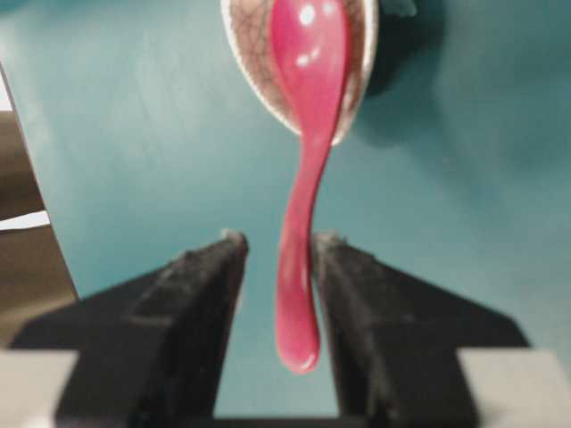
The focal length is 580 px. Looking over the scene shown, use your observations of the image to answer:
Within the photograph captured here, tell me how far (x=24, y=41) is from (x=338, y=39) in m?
0.220

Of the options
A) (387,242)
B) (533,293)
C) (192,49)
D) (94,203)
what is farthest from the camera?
(94,203)

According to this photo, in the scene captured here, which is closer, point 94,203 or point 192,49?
point 192,49

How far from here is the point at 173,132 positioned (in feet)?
0.931

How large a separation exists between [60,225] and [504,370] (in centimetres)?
31.0

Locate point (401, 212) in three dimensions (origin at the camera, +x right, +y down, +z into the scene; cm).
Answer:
(4.7, -0.4, 22.9)

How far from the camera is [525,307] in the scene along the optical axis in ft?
0.686

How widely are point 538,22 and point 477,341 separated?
0.147m

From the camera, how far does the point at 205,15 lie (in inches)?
10.32

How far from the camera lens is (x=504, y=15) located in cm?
19.6

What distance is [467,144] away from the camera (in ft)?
0.691

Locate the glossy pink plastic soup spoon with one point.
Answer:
(301, 192)

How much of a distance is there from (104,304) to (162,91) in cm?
20.3

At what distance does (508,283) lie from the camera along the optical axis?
21.1 centimetres

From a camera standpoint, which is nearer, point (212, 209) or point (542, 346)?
point (542, 346)

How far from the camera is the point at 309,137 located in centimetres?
18.9

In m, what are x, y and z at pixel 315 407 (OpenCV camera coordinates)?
(0.015, 0.085, 0.267)

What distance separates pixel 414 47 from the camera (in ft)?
0.704
